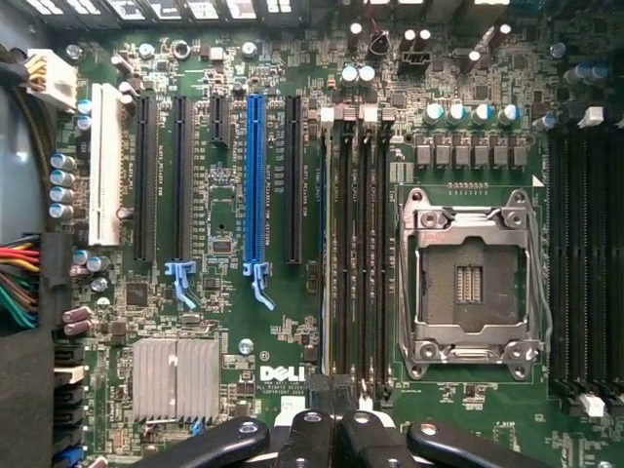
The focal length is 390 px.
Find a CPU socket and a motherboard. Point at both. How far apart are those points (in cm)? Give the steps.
CPU socket: at (466, 311), depth ≈ 20.8 cm
Motherboard: at (345, 195), depth ≈ 21.2 cm
Difference in the image plane ≈ 9.1 cm
Depth difference = 21.2 - 20.8 = 0.4 cm
Straight-line distance = sqrt(difference in the image plane^2 + depth difference^2) = sqrt(9.1^2 + 0.4^2) = 9.1 cm
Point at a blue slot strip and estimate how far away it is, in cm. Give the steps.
Location: (254, 265)
Edge pixels: (249, 96), (259, 301)
Apparent size = sqrt((259 - 249)^2 + (301 - 96)^2) = 205 px
True size ≈ 10.9 cm
Depth = focal length * true size / apparent size = 390 * 10.9 / 205 = 20.7 cm
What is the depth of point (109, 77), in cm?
21.8
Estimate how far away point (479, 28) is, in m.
0.21
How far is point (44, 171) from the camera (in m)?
0.21
